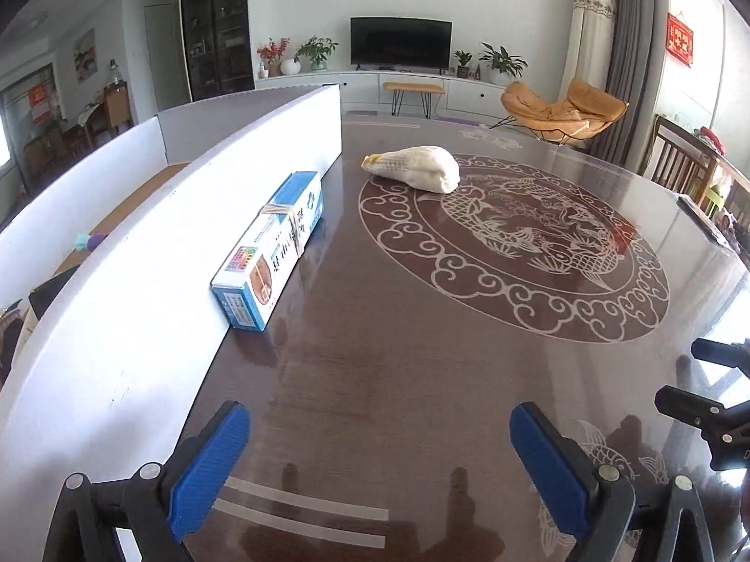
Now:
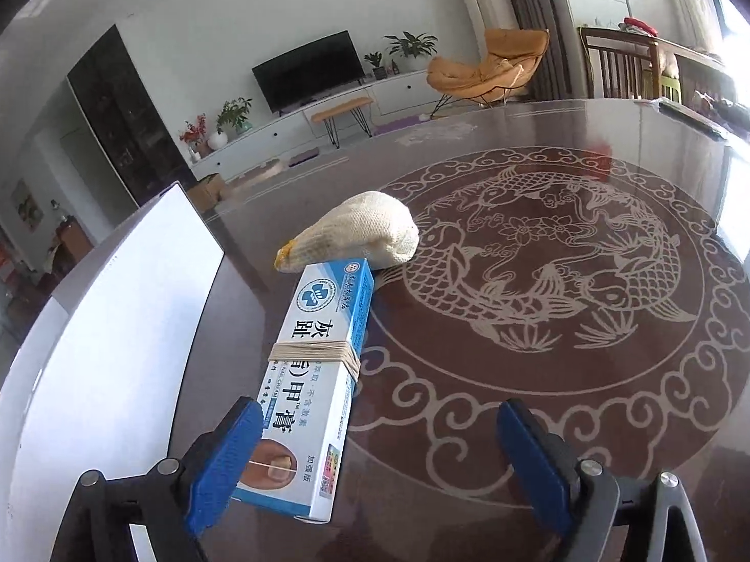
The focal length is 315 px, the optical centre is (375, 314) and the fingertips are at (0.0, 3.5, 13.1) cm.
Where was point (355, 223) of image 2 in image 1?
[429, 157]
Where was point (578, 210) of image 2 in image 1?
[562, 215]
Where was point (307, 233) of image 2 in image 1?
[394, 153]
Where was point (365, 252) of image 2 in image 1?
[425, 176]
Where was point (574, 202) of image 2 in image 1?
[562, 211]
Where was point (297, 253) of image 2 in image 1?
[381, 161]
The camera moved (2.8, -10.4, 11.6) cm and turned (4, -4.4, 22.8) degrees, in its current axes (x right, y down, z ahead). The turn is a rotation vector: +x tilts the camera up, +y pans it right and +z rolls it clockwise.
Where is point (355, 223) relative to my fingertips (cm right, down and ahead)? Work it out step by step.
Match in image 1: (429, 157)
Lens distortion: too large to triangulate
Estimated depth ≈ 21.7 cm
Right of the camera ≈ -1.4 cm
Down from the camera ≈ -6.5 cm
From the fingertips = (right, down, depth) − fingertips = (-1.4, -6.5, 21.7) − (0.0, 3.5, 13.1) = (-1.4, -10.0, 8.6) cm
If I closed now, would that point be between the fingertips? no
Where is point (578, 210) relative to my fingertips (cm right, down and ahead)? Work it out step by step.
Match in image 1: (562, 215)
Lens distortion: too large to triangulate
Estimated depth ≈ 21.6 cm
Right of the camera ≈ 17.2 cm
Down from the camera ≈ -8.9 cm
From the fingertips = (right, down, depth) − fingertips = (17.2, -8.9, 21.6) − (0.0, 3.5, 13.1) = (17.2, -12.4, 8.5) cm
If I closed now, would that point be between the fingertips? no
